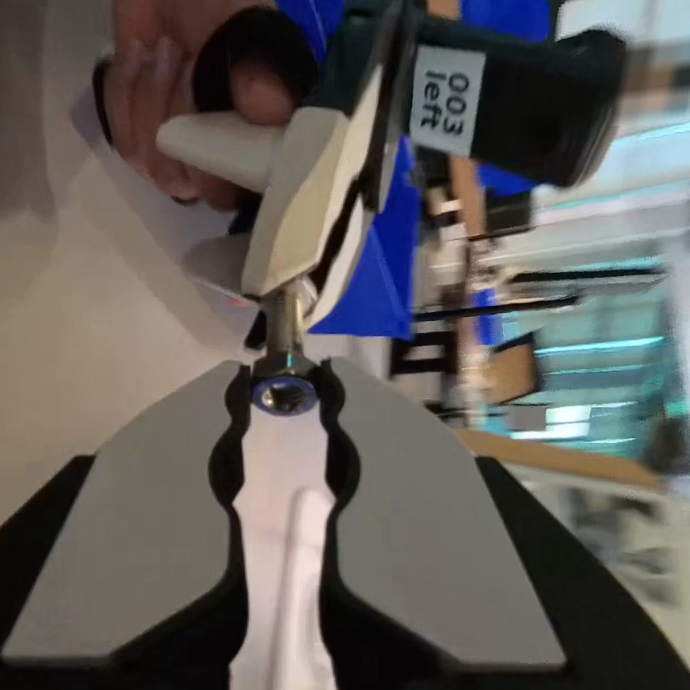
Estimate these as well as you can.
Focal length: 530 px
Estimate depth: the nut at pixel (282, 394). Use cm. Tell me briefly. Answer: The nut at pixel (282, 394) appears at a camera distance of 13 centimetres.
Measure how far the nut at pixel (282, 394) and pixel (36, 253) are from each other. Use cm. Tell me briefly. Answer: The real-world distance between the nut at pixel (282, 394) and pixel (36, 253) is approximately 17 centimetres.
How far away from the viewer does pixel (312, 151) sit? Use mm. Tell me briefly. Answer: Looking through the camera, pixel (312, 151) is about 149 millimetres away.
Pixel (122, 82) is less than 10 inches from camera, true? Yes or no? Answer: yes
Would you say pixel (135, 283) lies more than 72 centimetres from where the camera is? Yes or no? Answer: no
